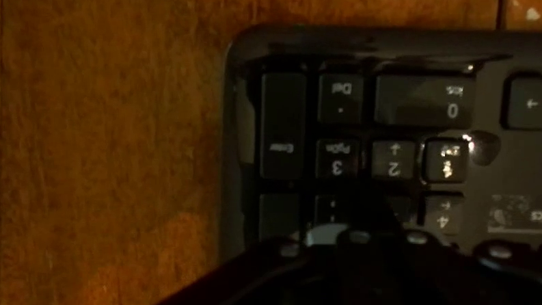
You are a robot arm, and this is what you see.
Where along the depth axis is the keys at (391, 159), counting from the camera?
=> approximately 17.0 cm
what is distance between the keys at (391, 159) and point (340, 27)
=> approximately 4.8 cm
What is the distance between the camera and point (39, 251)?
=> approximately 19.1 cm
